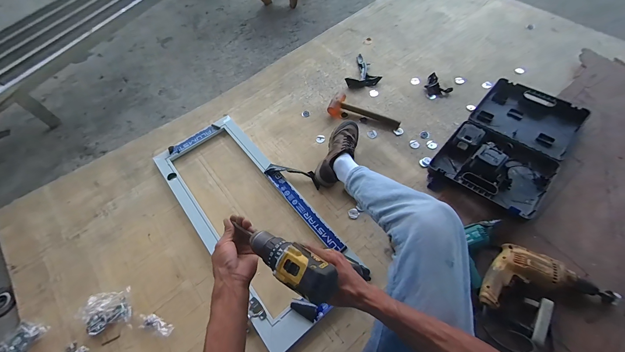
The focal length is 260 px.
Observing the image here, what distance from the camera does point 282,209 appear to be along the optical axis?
87.4 centimetres

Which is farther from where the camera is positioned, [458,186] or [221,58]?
[221,58]

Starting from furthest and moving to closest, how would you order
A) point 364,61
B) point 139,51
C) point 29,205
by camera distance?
point 139,51
point 364,61
point 29,205

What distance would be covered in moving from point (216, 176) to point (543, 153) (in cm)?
110.7

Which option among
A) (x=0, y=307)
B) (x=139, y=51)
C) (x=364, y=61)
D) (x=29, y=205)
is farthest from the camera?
(x=139, y=51)

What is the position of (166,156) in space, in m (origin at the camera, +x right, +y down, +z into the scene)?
(-0.548, -0.072, 0.991)

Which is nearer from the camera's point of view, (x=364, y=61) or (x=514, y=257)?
(x=514, y=257)

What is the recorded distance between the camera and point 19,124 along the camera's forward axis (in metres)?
1.179

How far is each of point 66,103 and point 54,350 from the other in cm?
104.8

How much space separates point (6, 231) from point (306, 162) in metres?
1.018

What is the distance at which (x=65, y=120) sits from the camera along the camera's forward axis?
115.6cm

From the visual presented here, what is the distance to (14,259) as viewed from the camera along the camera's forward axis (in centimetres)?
82.8

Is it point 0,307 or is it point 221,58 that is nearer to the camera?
point 0,307

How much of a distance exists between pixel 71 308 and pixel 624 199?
1.682 metres

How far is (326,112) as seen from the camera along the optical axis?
1.077 m

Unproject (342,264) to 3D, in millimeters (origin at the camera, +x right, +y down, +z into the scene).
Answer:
(48, 139, 415)

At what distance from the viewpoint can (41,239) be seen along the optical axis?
2.809 ft

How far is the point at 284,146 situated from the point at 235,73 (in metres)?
0.505

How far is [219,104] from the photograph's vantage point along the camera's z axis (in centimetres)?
114.0

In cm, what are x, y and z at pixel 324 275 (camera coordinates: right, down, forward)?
(1.6, 13.1, 34.8)

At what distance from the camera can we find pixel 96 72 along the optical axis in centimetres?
134.2

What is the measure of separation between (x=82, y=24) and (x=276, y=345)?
74.63 inches

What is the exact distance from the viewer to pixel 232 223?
47.8 cm
